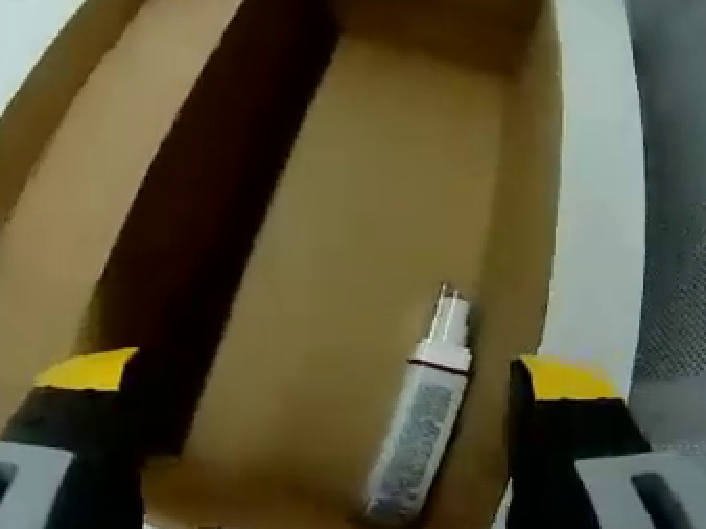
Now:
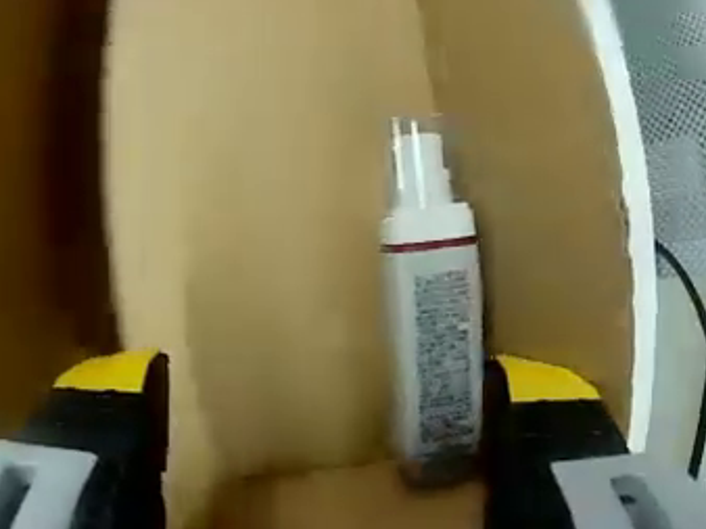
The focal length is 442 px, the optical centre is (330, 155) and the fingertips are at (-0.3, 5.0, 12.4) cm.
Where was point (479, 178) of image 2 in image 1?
[485, 338]
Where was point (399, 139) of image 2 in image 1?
[443, 298]
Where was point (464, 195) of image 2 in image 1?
[471, 345]
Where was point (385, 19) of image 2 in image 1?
[466, 213]
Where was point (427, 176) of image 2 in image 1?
[452, 326]
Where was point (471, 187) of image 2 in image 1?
[477, 341]
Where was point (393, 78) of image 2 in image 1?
[458, 256]
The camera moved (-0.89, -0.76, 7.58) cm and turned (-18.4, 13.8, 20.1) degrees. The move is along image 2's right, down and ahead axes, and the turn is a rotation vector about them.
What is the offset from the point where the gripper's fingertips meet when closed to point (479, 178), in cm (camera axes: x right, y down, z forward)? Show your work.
In image 1: (485, 338)
Lens distortion: too large to triangulate
Estimated depth: about 13.1 cm
Right of the camera: about 4.6 cm
Down from the camera: about 0.7 cm
From the fingertips = (right, down, depth) - fingertips = (4.6, 0.7, 13.1) - (-0.3, 5.0, 12.4) = (4.9, -4.3, 0.7) cm
Between the fingers? no
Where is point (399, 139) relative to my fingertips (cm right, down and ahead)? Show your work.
In image 1: (443, 298)
Lens distortion: too large to triangulate
Estimated depth: about 14.0 cm
Right of the camera = (x - centre x) * depth / focal length = (399 - 330) * 14.0 / 442 = 2.2 cm
Down from the camera = (y - centre y) * depth / focal length = (139 - 155) * 14.0 / 442 = -0.5 cm
From the fingertips = (right, down, depth) - fingertips = (2.2, -0.5, 14.0) - (-0.3, 5.0, 12.4) = (2.5, -5.5, 1.6) cm
Between the fingers? no
